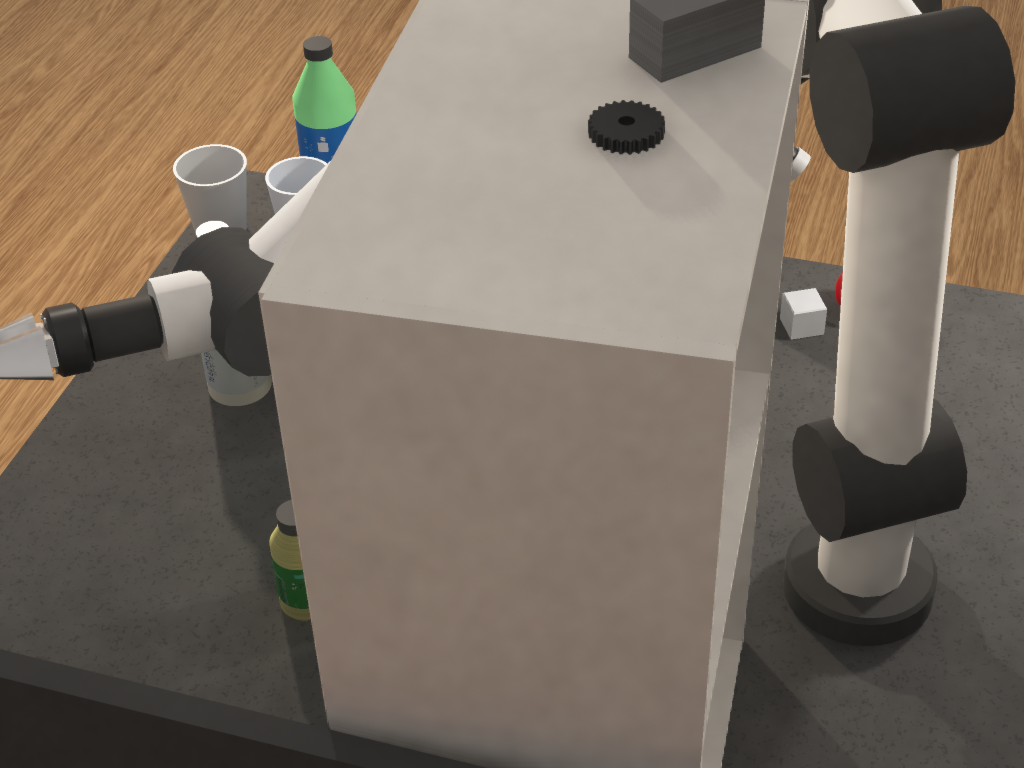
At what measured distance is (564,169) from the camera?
34.63 inches

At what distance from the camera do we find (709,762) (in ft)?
4.291

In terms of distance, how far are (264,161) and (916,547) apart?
1961 millimetres

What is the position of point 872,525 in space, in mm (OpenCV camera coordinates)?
(283, 111, 1320)

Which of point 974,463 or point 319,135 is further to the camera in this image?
point 319,135

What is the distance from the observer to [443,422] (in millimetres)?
830

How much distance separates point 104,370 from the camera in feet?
5.553

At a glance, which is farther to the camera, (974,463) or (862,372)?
(974,463)

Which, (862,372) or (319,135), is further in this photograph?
(319,135)

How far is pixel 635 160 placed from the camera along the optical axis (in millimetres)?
884

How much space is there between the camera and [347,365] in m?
0.819

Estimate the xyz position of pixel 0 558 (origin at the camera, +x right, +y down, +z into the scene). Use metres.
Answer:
(-0.458, 0.156, 1.504)

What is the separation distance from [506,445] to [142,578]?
29.14 inches

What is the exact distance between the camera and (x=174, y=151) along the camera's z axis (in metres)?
3.169

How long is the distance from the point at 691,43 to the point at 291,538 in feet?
2.032

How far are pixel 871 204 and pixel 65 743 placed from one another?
2.152ft

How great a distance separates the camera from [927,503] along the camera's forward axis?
4.327 feet
